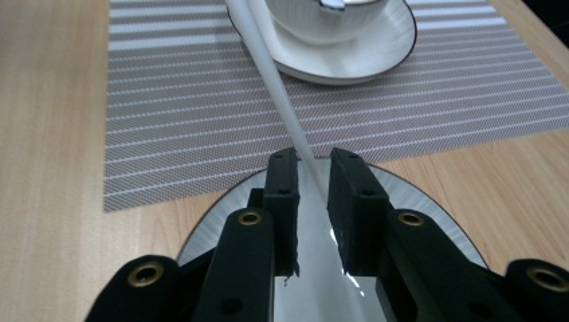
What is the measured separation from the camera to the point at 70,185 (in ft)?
0.644

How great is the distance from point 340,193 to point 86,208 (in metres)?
0.180

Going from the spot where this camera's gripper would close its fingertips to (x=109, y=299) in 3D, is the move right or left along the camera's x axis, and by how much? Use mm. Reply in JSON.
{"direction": "left", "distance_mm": 41}

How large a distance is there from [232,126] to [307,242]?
109 mm

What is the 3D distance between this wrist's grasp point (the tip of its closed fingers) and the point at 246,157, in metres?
0.117

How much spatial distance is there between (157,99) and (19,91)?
0.340 ft

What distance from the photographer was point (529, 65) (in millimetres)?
325

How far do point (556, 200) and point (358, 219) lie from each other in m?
0.266

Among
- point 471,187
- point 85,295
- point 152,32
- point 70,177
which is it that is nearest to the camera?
point 85,295

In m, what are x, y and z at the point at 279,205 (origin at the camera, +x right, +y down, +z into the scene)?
(-0.001, 0.012, 0.076)

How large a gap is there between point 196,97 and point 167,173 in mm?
72

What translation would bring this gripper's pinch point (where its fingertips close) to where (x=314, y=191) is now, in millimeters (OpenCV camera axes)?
(11, 13, 76)

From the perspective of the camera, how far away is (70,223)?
185 millimetres

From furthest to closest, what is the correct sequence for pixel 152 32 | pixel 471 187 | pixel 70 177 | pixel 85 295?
pixel 152 32 > pixel 471 187 > pixel 70 177 > pixel 85 295

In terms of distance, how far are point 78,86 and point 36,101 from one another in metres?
0.030

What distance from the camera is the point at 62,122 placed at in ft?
0.715

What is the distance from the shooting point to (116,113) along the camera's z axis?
8.94 inches

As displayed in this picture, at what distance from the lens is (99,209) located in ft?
0.629

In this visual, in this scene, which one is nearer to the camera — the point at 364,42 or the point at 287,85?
the point at 287,85

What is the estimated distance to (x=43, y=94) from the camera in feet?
0.747

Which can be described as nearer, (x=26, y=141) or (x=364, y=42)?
(x=26, y=141)

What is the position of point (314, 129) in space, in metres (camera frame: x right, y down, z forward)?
(0.026, -0.026, 0.244)

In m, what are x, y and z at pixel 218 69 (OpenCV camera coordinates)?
(-0.059, -0.082, 0.262)

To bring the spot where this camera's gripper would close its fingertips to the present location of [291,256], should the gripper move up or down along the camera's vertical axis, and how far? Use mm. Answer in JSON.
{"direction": "down", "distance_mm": 19}

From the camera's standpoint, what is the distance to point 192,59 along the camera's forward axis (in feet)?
0.863

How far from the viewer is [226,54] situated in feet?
0.893
